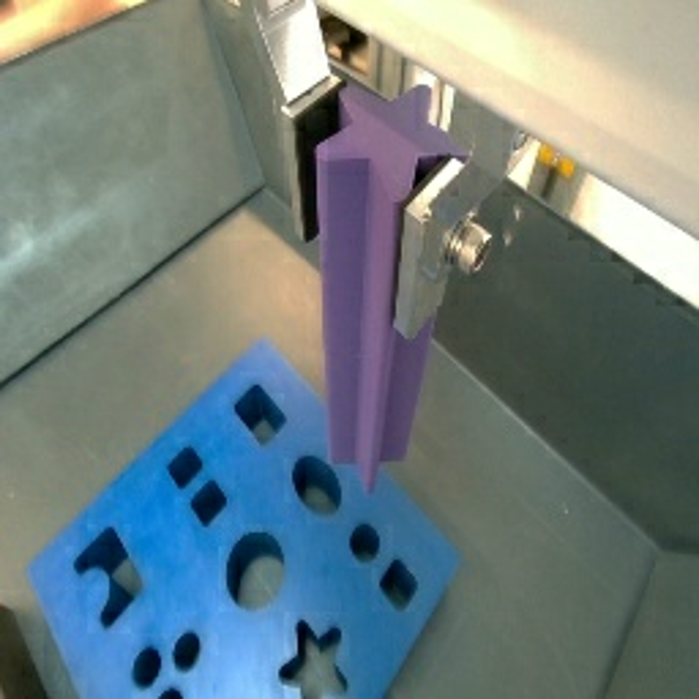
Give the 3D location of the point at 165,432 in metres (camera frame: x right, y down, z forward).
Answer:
(-0.150, 0.053, 0.360)

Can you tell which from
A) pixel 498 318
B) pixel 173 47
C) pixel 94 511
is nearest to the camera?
pixel 94 511

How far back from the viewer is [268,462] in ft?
1.149

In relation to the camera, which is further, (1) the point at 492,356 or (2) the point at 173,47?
(2) the point at 173,47

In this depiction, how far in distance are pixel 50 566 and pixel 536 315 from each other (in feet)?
1.338

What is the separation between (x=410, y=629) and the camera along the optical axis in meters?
0.297

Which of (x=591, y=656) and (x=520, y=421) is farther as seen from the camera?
(x=520, y=421)

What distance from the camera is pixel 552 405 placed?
1.292 feet

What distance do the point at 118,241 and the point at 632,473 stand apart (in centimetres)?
55.3

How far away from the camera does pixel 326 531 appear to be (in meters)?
0.326

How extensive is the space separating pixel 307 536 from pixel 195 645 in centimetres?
9.6

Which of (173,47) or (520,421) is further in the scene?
(173,47)

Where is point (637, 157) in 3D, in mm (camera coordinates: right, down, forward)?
(46, -22, 65)

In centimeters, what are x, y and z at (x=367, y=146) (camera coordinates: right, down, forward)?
(0.7, -4.2, 11.7)

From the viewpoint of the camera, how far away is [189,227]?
0.535 metres

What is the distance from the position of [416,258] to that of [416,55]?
0.113ft

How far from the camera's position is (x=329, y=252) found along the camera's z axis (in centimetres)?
13.5

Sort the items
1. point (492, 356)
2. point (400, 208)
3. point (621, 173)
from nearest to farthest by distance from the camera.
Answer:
point (621, 173)
point (400, 208)
point (492, 356)

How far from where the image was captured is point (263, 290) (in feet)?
1.665

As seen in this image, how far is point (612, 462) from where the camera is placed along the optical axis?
37.4 centimetres

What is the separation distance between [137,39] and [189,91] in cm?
6.5

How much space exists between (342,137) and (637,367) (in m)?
0.303

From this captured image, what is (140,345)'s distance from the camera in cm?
46.9
